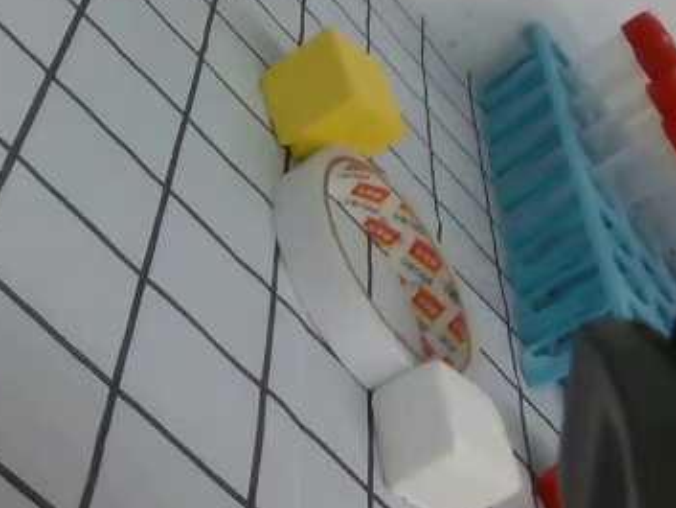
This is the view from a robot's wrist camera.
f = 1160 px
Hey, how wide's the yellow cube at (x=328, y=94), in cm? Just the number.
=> 4.7
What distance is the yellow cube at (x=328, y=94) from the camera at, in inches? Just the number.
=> 16.3
